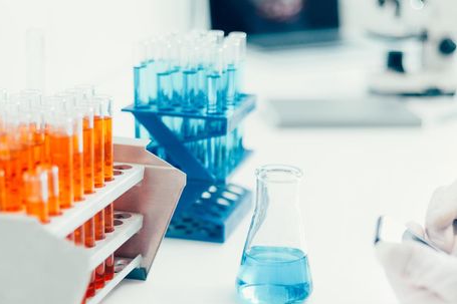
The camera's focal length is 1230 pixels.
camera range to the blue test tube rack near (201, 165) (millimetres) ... 1287
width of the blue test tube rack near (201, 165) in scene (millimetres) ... 84
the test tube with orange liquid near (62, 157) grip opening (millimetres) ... 19
